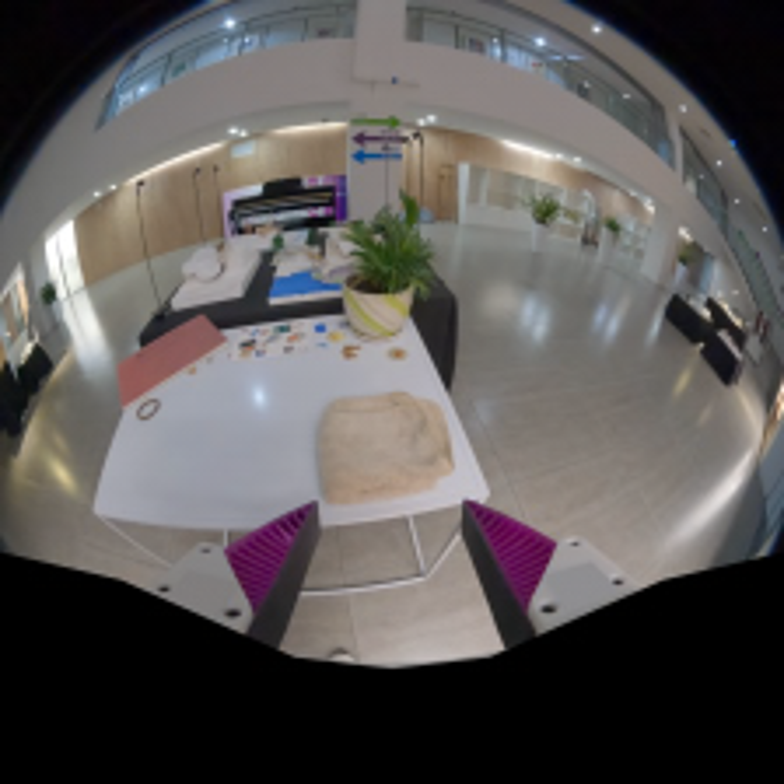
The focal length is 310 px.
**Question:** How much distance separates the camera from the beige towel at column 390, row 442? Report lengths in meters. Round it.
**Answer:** 0.52 meters.

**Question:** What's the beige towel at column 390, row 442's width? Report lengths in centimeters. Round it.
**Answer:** 22 centimeters.

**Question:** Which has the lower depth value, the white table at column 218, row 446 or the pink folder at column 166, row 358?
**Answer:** The white table.

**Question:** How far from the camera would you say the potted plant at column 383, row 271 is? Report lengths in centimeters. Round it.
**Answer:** 66 centimeters.

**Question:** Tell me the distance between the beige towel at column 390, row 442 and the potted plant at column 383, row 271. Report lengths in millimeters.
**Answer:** 383 millimeters.

